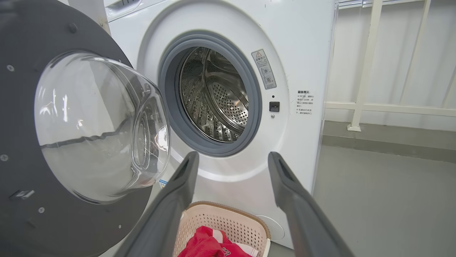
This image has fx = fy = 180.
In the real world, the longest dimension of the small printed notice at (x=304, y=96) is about 4.6 centimetres.
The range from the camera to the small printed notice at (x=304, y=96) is 33.3 centimetres.
